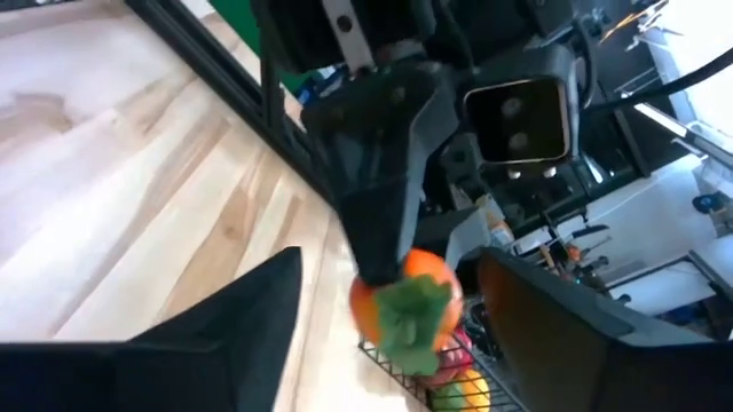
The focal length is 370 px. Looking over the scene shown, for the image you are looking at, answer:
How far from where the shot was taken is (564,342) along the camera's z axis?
74 mm

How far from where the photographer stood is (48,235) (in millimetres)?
242

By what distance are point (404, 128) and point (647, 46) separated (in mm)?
5245

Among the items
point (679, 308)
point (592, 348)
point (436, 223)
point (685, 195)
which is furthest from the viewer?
point (685, 195)

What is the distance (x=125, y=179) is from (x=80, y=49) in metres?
0.140

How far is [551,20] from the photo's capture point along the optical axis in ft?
0.652

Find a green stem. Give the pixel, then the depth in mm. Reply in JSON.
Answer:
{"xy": [409, 315], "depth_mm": 104}

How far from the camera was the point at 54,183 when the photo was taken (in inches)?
10.28

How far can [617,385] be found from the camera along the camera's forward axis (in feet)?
0.200

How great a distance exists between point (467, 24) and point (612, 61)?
502.8cm

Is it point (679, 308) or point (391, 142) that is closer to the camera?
point (391, 142)

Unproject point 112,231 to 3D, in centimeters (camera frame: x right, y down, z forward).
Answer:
(-19.0, 2.2, 27.8)

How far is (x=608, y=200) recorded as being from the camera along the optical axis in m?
4.368

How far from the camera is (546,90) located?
0.162 m

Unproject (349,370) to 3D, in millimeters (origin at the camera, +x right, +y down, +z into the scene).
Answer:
(-17, 187, 414)

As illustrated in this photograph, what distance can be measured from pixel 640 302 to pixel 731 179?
1.545 meters

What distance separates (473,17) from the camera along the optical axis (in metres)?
0.203

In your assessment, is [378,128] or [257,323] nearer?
[257,323]
